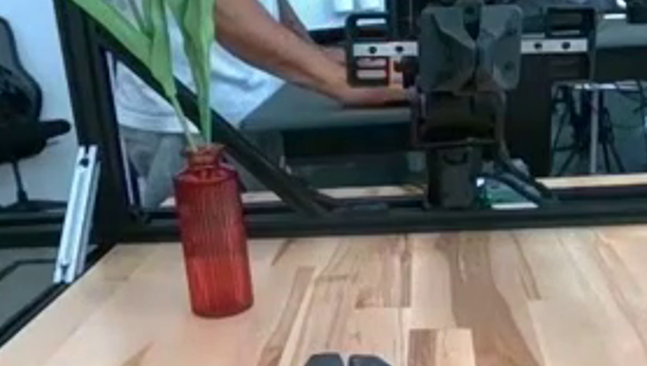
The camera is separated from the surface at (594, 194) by 796 millimetres.
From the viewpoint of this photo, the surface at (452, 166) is 747 millimetres away.
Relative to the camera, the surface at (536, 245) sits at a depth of 694 millimetres.
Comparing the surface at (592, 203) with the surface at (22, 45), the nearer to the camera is the surface at (592, 203).
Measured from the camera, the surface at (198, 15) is 603 millimetres away.
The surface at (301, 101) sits 1212 millimetres from the camera.
